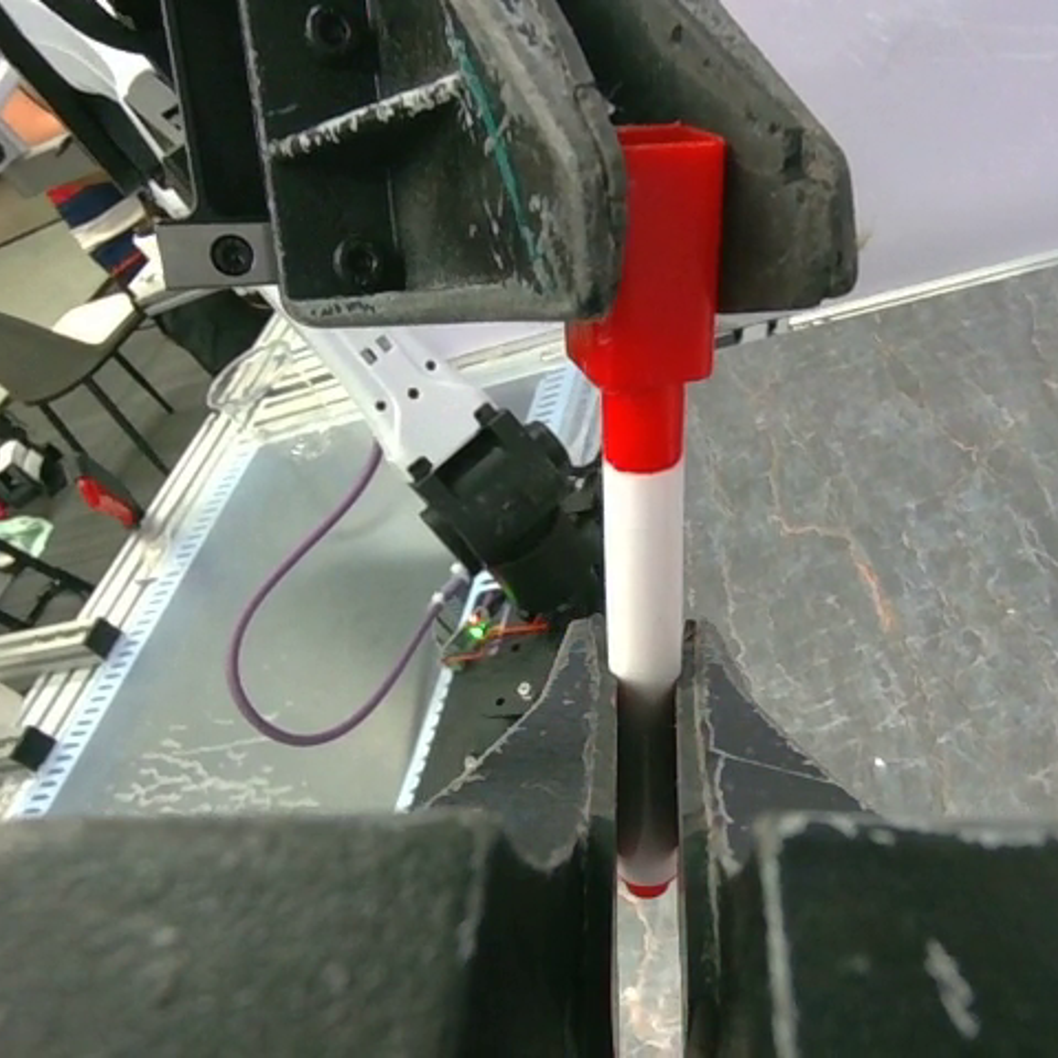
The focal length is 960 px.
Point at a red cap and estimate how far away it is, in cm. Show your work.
Pixel: (640, 351)
Edge pixels: (632, 470), (653, 127)
Size in pixels = sqrt((653 - 632)**2 + (470 - 127)**2) = 344 px
Actual size ~ 3.6 cm
Depth = focal length * actual size / size in pixels = 960 * 3.6 / 344 = 10.0 cm
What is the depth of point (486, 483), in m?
0.525
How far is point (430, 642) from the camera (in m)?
0.661
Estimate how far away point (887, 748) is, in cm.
47.4
